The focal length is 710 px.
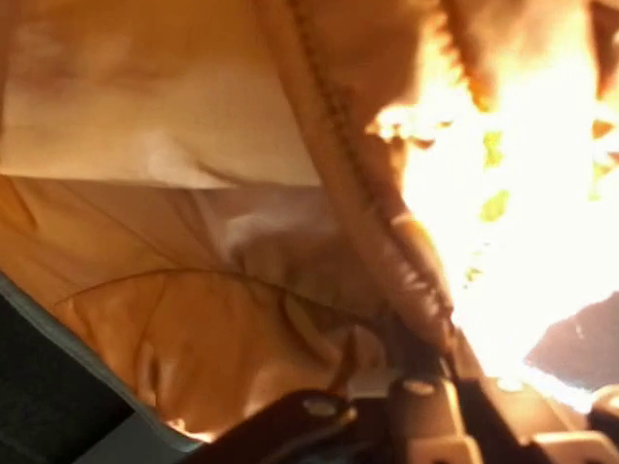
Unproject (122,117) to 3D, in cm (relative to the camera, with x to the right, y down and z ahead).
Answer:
(-3.9, -2.4, 14.9)

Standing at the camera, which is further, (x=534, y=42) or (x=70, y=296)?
(x=70, y=296)

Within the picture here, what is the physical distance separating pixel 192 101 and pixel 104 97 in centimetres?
1.9

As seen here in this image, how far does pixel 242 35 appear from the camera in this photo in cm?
13.5

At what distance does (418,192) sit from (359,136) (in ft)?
0.047

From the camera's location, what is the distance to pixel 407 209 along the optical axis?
126 millimetres

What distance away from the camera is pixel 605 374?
225mm

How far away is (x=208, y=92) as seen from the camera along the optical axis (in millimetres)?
143

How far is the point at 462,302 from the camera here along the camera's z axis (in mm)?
139

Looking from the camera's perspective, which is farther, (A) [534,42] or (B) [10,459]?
(B) [10,459]

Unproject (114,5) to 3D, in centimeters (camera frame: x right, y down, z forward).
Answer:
(-3.7, -4.3, 13.8)

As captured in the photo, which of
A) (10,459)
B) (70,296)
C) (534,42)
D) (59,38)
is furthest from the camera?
(10,459)

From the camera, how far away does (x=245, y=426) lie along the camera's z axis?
113 mm

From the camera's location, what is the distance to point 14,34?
144 millimetres

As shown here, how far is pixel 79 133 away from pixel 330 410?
3.20 inches

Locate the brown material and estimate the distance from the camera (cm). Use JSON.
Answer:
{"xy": [140, 85], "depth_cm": 14.4}

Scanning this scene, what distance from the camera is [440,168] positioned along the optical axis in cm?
12.6

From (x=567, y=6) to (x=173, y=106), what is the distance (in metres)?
0.076
